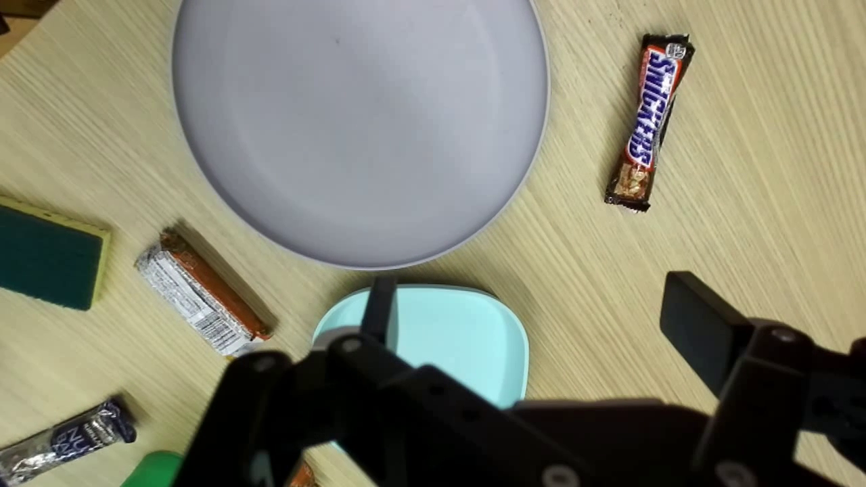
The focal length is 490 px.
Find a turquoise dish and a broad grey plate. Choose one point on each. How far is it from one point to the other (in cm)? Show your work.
Turquoise dish: at (467, 338), depth ≈ 44.7 cm
Broad grey plate: at (379, 136), depth ≈ 37.3 cm
Difference in the image plane ≈ 18.2 cm
Depth difference = 44.7 − 37.3 = 7.4 cm
Distance = √(difference in the image plane² + depth difference²) = √(18.2² + 7.4²) = 19.6 cm
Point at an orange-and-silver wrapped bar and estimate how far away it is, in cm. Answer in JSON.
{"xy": [203, 295], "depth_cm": 39.2}
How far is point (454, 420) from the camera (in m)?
0.081
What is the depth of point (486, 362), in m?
0.458
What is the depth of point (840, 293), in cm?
45.3
